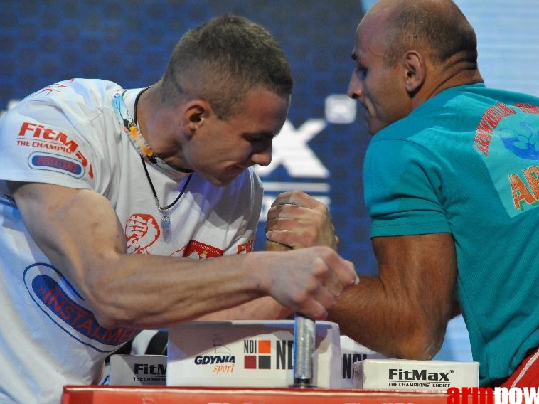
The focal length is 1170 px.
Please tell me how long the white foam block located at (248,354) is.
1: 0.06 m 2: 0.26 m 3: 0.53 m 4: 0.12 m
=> 2: 0.26 m
